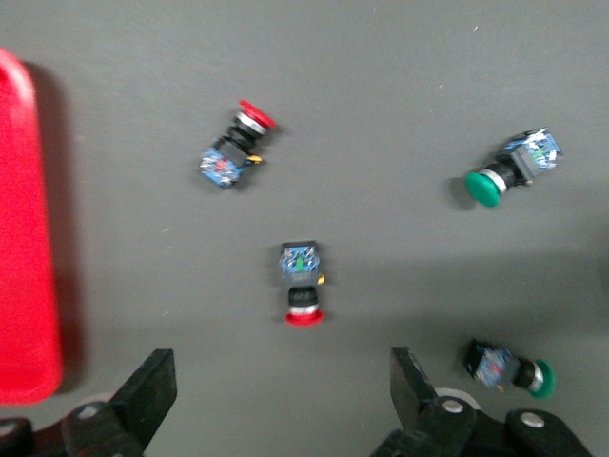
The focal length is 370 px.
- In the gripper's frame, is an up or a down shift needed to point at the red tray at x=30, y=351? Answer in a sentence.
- It's down in the gripper's frame.
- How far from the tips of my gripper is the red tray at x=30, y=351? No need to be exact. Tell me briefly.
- approx 35 cm
